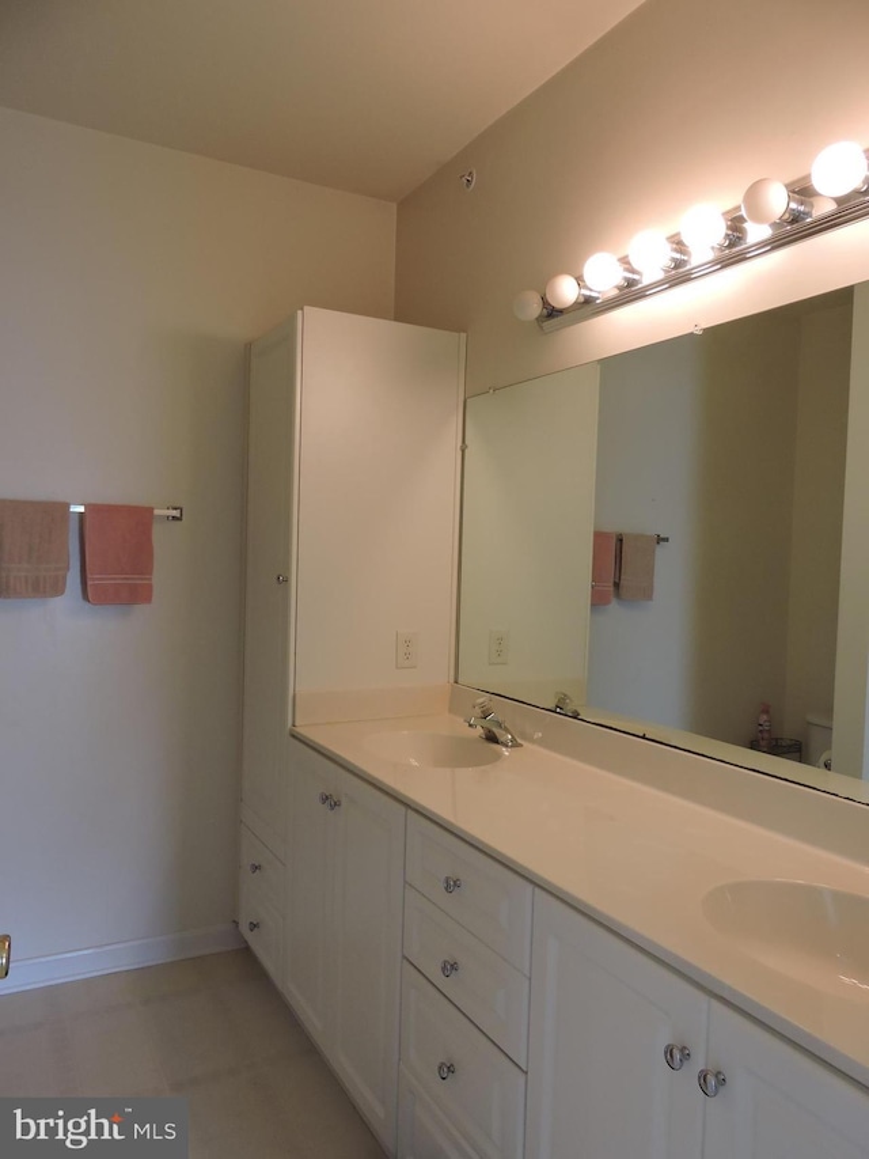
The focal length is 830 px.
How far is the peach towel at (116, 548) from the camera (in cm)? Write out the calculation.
Edge pixels: (116, 504), (116, 606)
Actual size ≈ 29.8 cm
Size in the image = 606 - 504 = 102 px
Distance = focal length * actual size / size in the image = 830 * 29.8 / 102 = 242.5 cm
